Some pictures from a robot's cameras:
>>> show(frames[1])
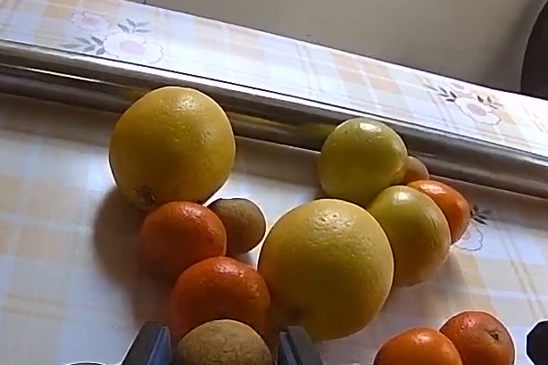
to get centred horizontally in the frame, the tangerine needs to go left.
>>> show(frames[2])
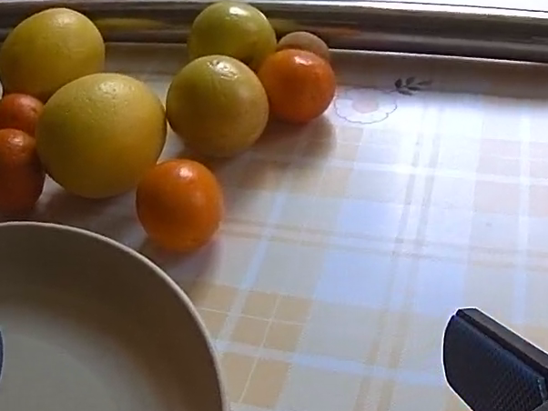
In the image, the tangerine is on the left.
